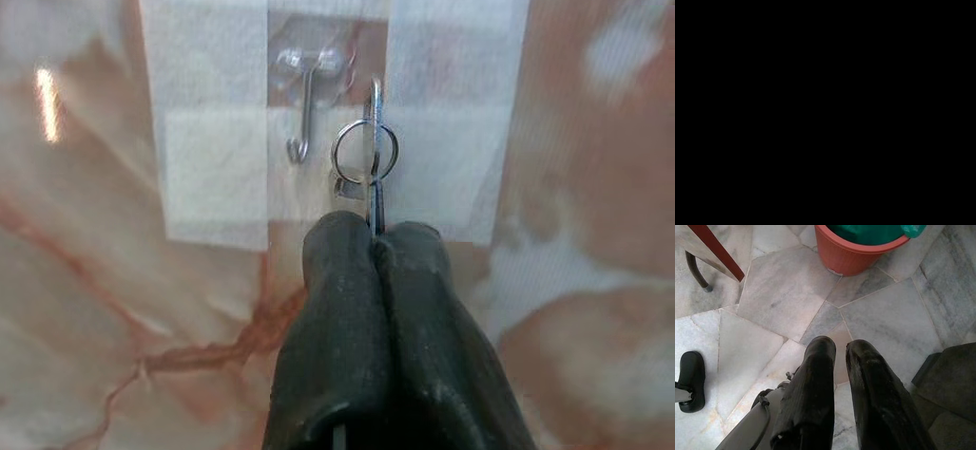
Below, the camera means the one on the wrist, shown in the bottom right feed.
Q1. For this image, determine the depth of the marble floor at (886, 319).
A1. roughly 25.9 inches

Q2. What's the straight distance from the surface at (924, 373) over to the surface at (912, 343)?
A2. roughly 4.4 inches

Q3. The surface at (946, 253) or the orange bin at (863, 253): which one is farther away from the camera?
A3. the surface at (946, 253)

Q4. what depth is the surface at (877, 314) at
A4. roughly 25.8 inches

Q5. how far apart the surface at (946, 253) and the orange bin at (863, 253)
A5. roughly 19.2 inches

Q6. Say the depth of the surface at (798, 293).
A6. roughly 25.2 inches

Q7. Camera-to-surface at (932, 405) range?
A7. roughly 19.0 inches

